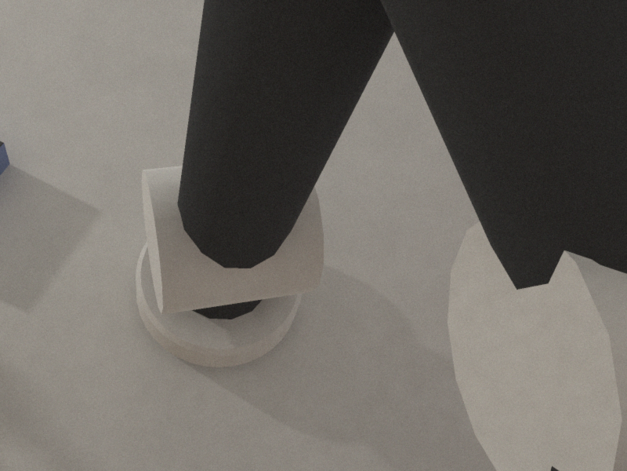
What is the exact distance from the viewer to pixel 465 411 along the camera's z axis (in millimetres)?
644

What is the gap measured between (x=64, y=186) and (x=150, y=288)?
145 millimetres

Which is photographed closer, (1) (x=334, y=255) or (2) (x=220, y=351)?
(2) (x=220, y=351)

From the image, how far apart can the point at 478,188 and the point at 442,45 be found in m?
0.050

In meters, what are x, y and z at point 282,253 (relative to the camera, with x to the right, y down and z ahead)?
(-0.022, 0.013, 0.527)

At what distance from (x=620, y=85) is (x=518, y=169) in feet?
0.117

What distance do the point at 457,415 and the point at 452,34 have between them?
489 mm

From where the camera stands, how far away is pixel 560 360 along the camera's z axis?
237mm

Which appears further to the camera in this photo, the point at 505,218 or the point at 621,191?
the point at 505,218

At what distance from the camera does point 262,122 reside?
0.339 meters

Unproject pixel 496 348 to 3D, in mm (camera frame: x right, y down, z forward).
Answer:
(67, 41, 276)

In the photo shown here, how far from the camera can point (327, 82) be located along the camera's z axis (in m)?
0.308

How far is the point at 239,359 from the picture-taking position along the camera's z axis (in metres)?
0.610

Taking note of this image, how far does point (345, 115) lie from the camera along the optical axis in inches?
13.94

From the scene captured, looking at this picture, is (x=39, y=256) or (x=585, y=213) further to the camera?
(x=39, y=256)

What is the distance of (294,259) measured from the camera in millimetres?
531

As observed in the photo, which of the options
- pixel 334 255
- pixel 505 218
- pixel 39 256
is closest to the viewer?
pixel 505 218

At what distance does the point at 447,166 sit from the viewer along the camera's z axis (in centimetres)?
77.2

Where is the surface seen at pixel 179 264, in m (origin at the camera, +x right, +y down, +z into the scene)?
(-0.090, 0.020, 0.506)

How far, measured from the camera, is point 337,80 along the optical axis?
310mm

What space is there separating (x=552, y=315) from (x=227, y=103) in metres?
0.174

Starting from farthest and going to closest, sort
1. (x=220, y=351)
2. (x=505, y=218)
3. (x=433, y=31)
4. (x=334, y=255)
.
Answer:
(x=334, y=255)
(x=220, y=351)
(x=505, y=218)
(x=433, y=31)

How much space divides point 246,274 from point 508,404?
279 mm
